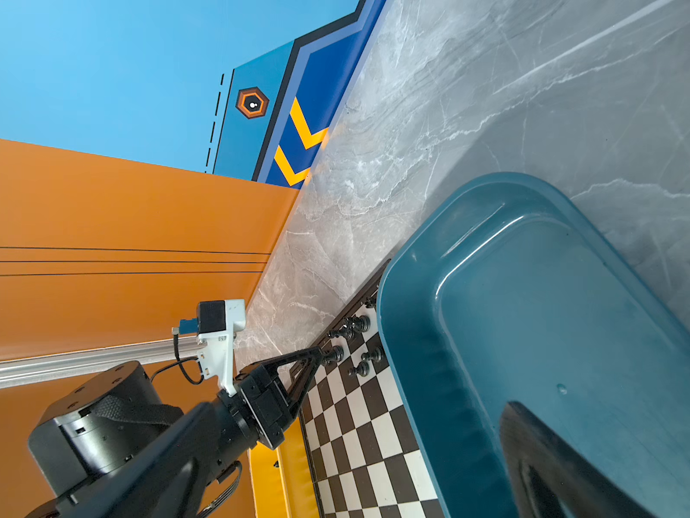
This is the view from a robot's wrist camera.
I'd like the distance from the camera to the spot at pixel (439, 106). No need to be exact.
Approx. 28 centimetres.

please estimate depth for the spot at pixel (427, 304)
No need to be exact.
Approx. 27 centimetres.

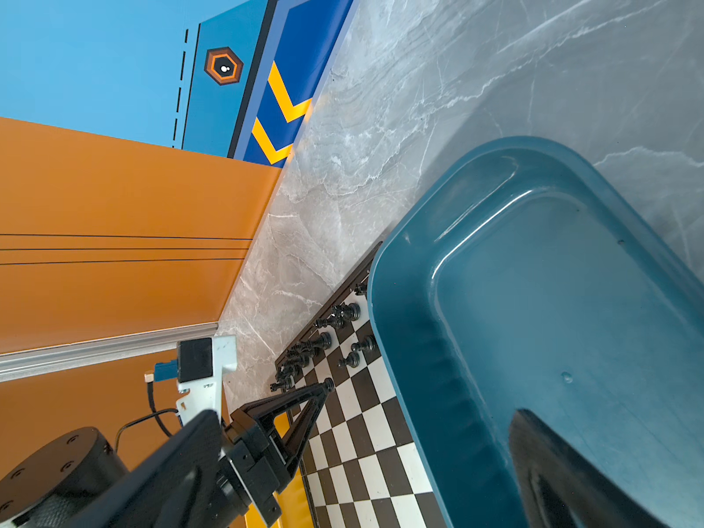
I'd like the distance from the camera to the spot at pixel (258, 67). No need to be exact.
Approx. 40 centimetres.

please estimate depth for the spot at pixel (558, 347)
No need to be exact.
Approx. 18 centimetres.

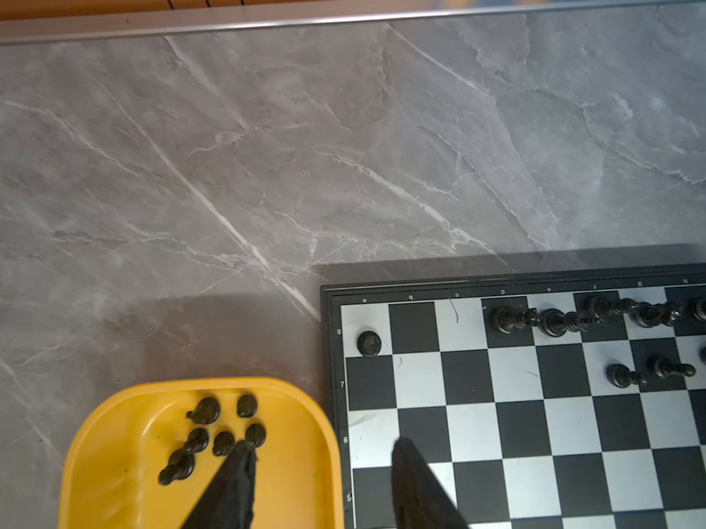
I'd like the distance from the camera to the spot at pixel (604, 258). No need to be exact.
Approx. 32 centimetres.

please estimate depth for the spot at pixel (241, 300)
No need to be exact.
Approx. 29 centimetres.

